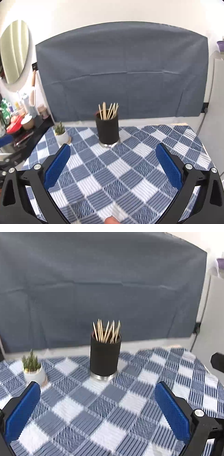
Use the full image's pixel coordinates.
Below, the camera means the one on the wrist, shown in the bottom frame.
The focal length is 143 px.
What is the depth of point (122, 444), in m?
0.31
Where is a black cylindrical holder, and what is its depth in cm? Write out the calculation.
Position in the image: (104, 357)
Opposite edges: (90, 356), (118, 357)
Span in the image = sqrt((118 - 90)^2 + (357 - 356)^2) = 28 px
Real span: about 10.0 cm
Depth = focal length * real span / span in the image = 143 * 10.0 / 28 = 51.1 cm
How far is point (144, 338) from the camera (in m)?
0.76
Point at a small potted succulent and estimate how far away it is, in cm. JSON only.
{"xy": [33, 369], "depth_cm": 44.3}
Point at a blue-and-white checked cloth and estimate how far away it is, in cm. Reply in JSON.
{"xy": [120, 414], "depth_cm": 39.3}
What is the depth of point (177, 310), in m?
0.72
